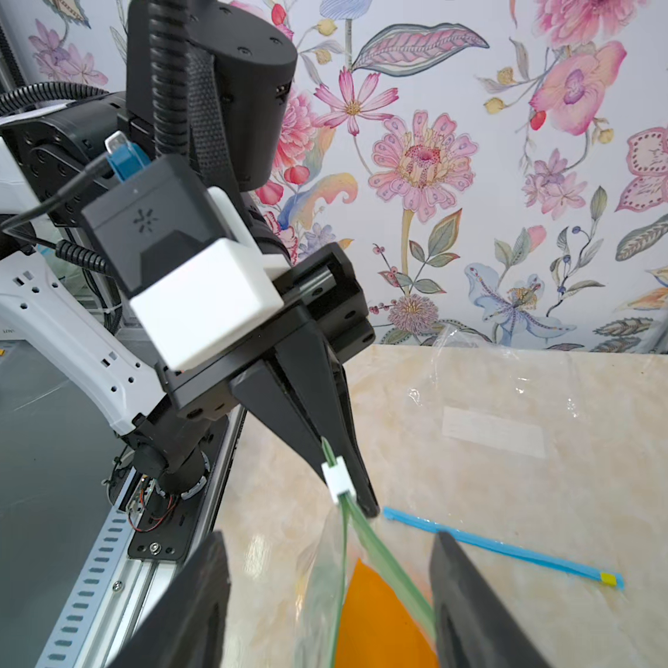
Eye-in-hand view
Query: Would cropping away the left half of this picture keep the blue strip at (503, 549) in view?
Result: yes
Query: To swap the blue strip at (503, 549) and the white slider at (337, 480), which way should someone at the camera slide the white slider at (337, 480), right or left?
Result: right
